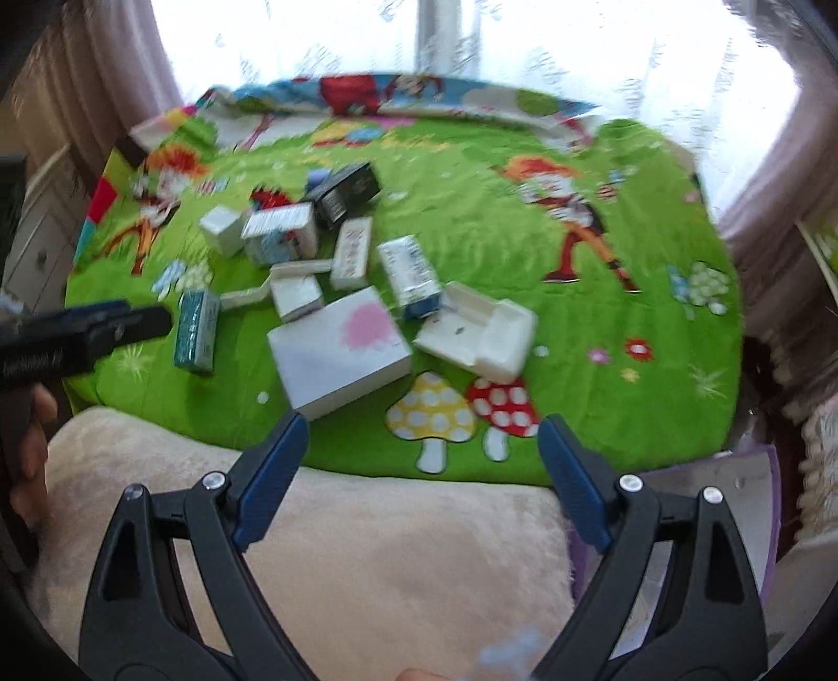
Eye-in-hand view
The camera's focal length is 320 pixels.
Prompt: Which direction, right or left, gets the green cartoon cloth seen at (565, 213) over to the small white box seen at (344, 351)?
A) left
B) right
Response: A

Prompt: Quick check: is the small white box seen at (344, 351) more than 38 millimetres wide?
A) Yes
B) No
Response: A

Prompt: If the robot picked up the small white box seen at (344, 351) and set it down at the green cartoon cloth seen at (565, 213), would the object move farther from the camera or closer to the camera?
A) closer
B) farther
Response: B

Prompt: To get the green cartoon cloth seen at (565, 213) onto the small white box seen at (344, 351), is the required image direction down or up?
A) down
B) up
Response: A

